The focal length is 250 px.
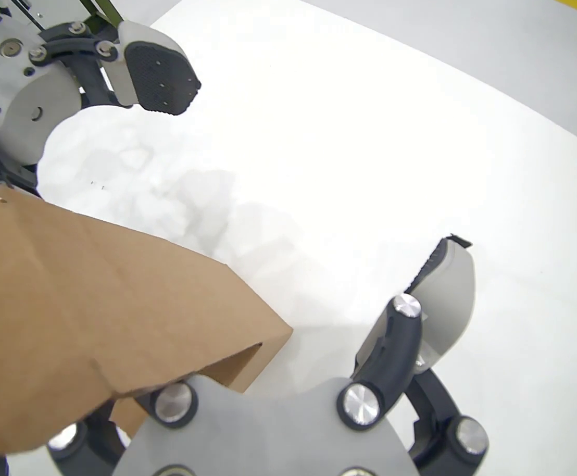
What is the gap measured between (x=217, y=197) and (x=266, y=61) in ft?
0.568

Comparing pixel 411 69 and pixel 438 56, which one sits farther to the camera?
pixel 438 56

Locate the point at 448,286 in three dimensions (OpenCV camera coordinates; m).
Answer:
(0.050, 0.016, 0.081)

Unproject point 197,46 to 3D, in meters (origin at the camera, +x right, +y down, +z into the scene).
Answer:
(-0.124, -0.258, 0.315)

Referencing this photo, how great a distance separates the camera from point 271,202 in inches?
8.94

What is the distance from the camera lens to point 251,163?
24.3 centimetres

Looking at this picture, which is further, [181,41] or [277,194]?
[181,41]

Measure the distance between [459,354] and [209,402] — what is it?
175 millimetres

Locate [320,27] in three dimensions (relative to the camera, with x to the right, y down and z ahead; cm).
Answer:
(3.5, -23.9, 27.2)

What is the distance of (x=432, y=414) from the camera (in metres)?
0.078

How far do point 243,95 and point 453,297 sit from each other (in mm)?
281

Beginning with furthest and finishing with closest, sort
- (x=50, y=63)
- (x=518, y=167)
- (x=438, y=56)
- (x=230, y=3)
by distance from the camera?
(x=438, y=56)
(x=230, y=3)
(x=518, y=167)
(x=50, y=63)

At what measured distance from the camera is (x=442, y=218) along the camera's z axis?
0.192m

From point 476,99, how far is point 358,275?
18.5 centimetres

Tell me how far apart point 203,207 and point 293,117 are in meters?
0.127

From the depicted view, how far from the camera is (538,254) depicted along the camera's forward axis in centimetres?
17.2

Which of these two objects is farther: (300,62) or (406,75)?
(300,62)

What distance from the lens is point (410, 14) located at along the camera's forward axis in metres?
1.138

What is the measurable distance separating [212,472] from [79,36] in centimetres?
19.9

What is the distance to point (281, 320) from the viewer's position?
19.4 centimetres

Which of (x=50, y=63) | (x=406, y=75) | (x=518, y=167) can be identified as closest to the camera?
(x=50, y=63)

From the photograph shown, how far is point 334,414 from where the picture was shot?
6.0 centimetres

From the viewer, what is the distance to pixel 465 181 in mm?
196
